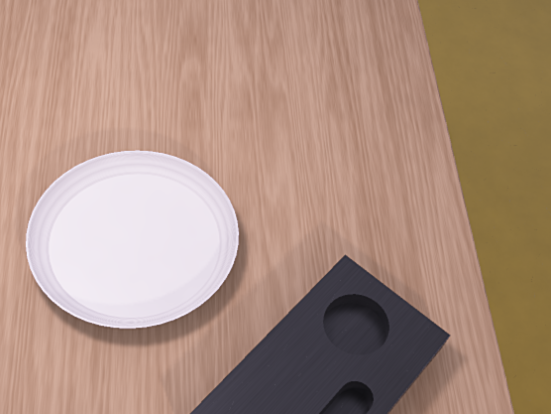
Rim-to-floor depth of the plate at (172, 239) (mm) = 14
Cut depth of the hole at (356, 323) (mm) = 16
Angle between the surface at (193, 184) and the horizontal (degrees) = 37
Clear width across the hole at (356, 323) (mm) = 54
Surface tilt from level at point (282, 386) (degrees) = 0
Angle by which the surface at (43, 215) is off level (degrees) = 43
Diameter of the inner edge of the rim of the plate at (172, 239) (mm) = 171
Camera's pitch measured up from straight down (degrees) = 34
